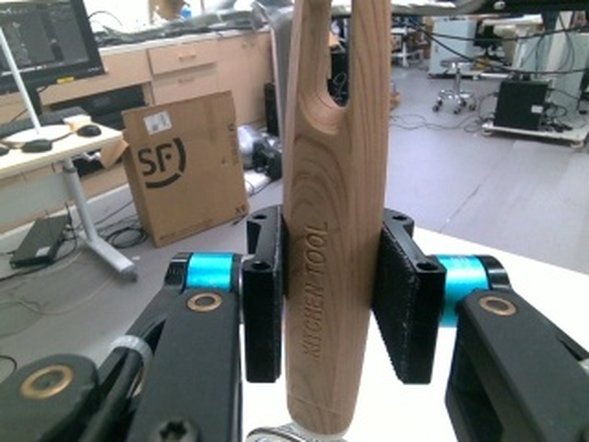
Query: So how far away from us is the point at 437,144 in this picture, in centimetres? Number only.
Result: 302.1
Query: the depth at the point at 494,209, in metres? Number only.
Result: 2.135
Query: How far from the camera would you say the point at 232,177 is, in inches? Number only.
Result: 80.8
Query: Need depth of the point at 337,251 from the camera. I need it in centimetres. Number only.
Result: 9.3
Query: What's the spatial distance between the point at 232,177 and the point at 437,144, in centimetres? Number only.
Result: 173.0
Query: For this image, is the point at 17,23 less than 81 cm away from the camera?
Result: No
